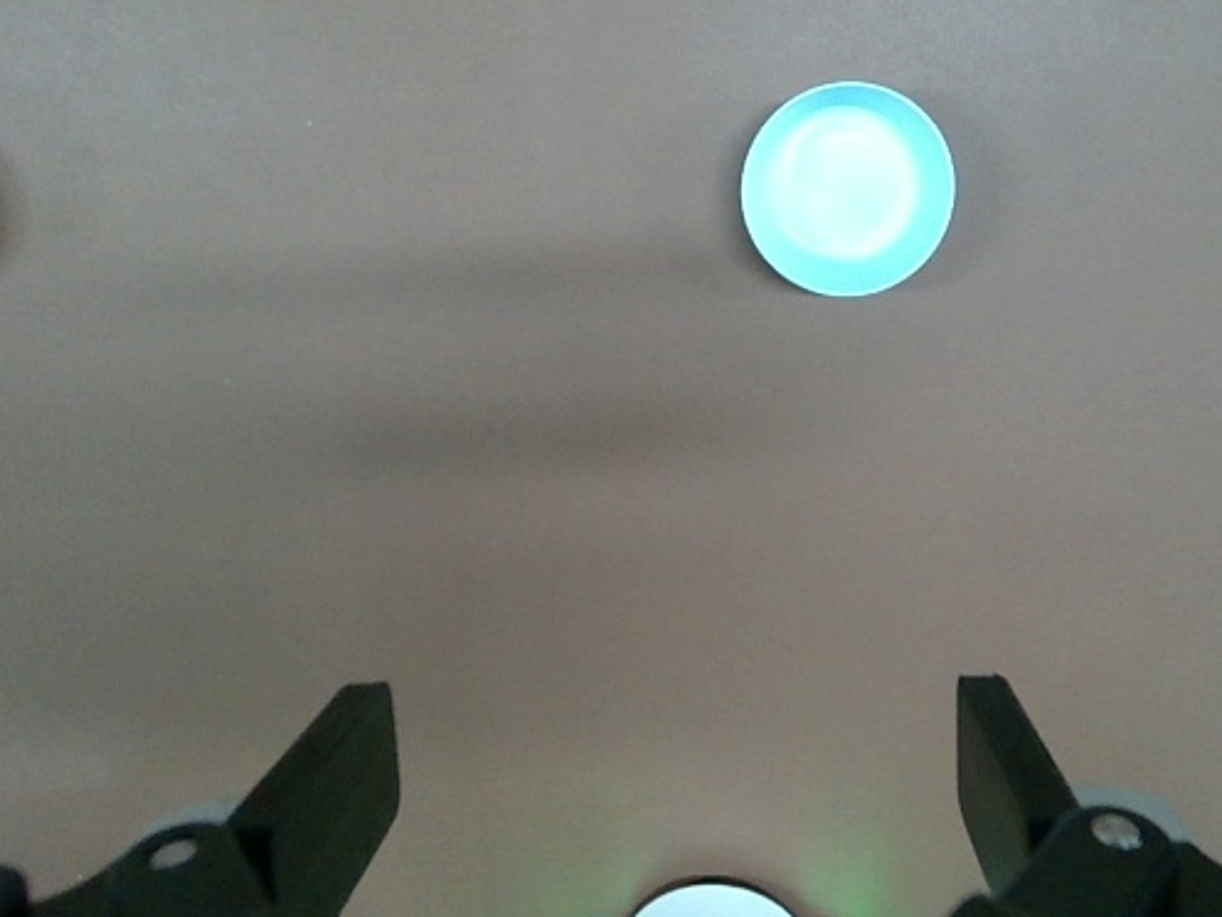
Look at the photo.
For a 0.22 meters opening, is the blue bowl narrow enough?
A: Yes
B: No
A
